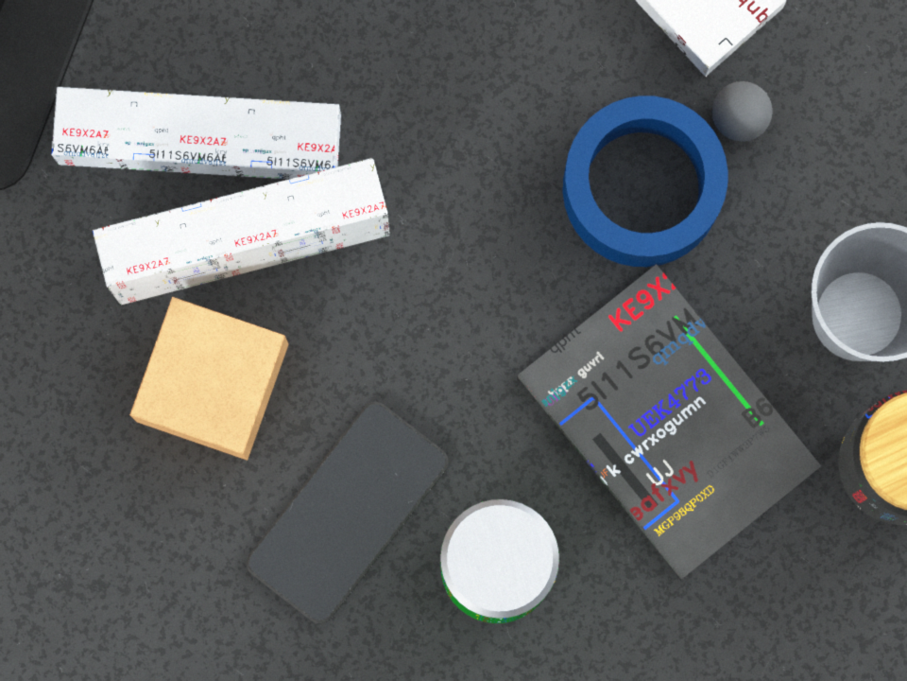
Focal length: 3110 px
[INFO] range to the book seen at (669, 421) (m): 2.05
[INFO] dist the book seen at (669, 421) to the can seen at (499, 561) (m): 0.18
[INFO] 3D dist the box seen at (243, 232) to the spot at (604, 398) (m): 0.27
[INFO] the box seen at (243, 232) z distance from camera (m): 1.99
